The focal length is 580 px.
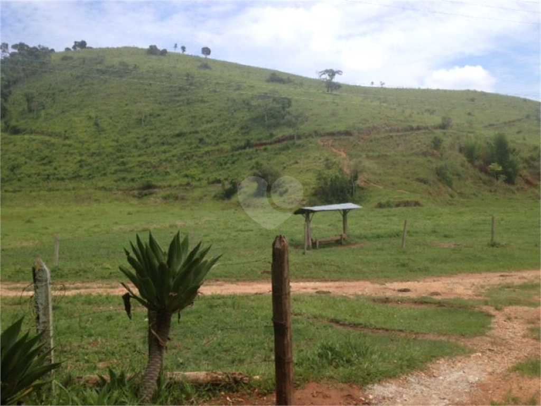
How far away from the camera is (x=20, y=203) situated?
39.6 metres

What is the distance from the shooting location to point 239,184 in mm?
34656

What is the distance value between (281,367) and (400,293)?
8.96m

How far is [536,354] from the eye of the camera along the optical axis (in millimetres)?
7625

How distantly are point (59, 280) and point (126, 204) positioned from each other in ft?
78.5

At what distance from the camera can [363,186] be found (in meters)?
36.2

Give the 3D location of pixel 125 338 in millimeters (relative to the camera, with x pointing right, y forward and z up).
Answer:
(-2162, 8672, -2012)

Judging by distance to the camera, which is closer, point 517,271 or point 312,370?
point 312,370

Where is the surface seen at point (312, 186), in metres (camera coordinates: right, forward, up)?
(2.46, 34.06, 0.97)

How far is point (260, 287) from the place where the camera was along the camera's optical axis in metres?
13.9

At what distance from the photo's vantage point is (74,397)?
462 cm

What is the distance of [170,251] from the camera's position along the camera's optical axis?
4.90 meters

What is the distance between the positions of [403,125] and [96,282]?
136 ft

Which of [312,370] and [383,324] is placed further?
[383,324]

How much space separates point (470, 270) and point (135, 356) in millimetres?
11715

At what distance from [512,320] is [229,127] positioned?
45673 millimetres

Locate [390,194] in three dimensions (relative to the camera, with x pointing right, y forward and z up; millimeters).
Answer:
(7243, 35062, 494)

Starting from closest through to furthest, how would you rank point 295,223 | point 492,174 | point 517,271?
point 517,271 < point 295,223 < point 492,174

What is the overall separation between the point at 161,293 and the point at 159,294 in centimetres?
2

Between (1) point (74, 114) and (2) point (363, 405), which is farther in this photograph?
(1) point (74, 114)

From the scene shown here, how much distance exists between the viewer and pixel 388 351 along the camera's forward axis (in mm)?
6836

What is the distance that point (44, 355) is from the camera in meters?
4.34

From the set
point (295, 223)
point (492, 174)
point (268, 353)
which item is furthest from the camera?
point (492, 174)
